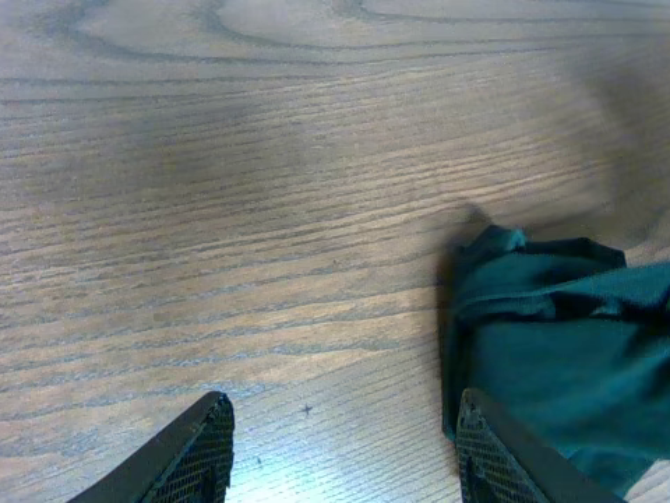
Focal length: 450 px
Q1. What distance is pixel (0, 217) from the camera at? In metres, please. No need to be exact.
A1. 0.25 metres

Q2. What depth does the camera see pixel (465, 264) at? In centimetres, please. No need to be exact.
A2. 30 centimetres

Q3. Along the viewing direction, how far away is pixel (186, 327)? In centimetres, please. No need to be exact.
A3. 26 centimetres

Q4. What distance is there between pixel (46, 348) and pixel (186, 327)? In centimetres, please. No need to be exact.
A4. 7 centimetres

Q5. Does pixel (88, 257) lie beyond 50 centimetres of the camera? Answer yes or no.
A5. no

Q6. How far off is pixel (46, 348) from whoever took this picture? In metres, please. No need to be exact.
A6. 0.24 metres

